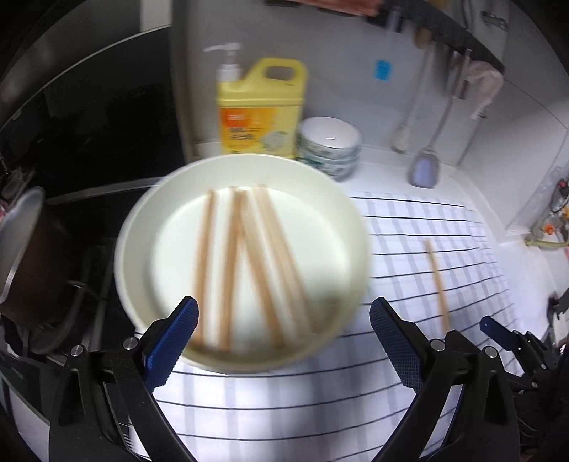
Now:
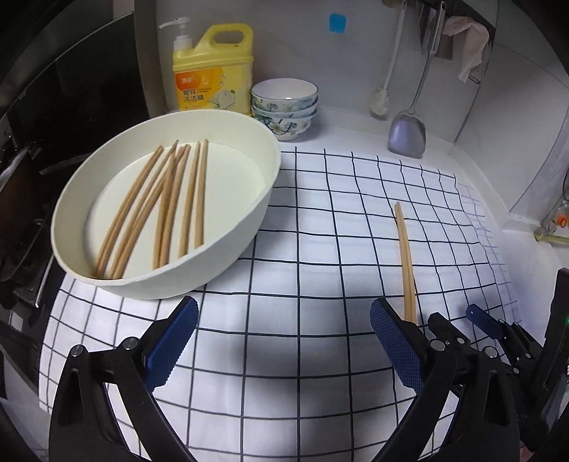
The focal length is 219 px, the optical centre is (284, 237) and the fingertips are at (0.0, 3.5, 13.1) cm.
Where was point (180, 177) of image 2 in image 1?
[255, 227]
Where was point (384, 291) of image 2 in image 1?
[427, 314]
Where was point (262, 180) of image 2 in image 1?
[331, 230]
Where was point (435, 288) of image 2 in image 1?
[459, 305]
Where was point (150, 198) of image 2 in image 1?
[228, 245]
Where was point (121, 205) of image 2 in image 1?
[195, 252]
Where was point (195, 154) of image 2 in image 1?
[260, 201]
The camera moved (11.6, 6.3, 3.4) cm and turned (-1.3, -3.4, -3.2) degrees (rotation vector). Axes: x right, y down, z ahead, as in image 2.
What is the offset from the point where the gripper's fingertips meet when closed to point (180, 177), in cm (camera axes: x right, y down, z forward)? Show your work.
Match in image 1: (255, 227)
Lens distortion: too large to triangulate
Depth: about 26.1 cm
Right of the camera: about -14.0 cm
Down from the camera: about -8.1 cm
Offset = (right, down, depth) - fingertips = (-14.0, -8.1, 26.1) - (0.0, 3.5, 13.1) = (-14.0, -11.6, 13.0) cm
Between the fingers? no
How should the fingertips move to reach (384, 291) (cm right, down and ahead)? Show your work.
Match in image 1: (427, 314)
Lens distortion: too large to triangulate
Depth: about 21.6 cm
Right of the camera: about 10.8 cm
Down from the camera: about 5.9 cm
Offset = (right, down, depth) - fingertips = (10.8, 5.9, 21.6) - (0.0, 3.5, 13.1) = (10.8, 2.4, 8.5) cm
Between the fingers? no
